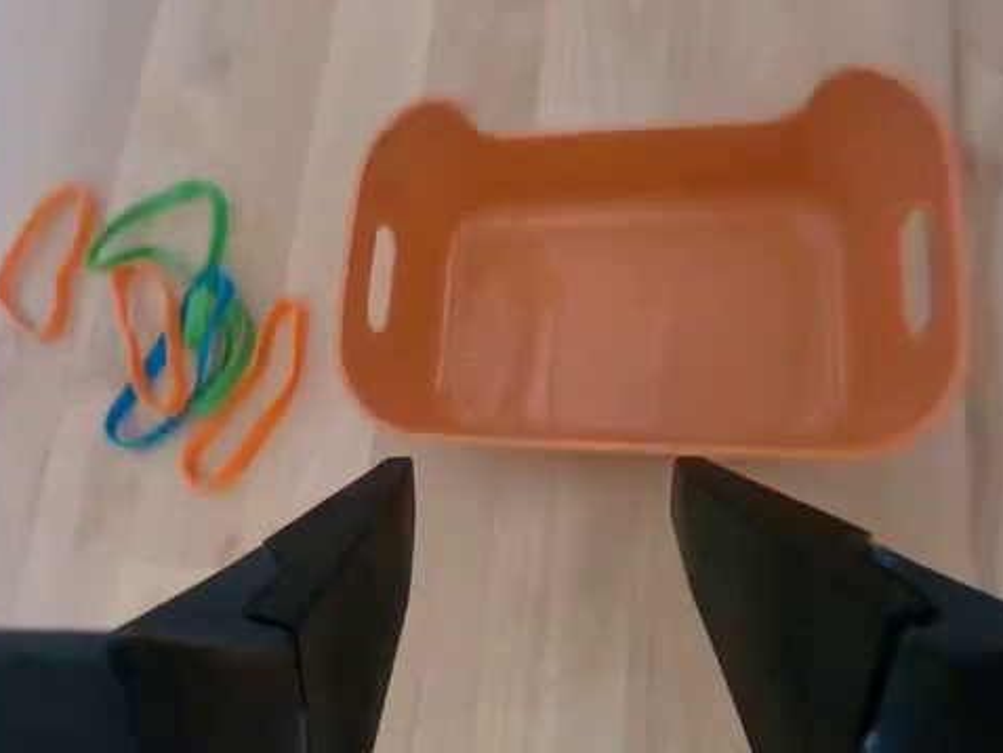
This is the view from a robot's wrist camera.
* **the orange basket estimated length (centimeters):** 15.6
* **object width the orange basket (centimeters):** 9.9
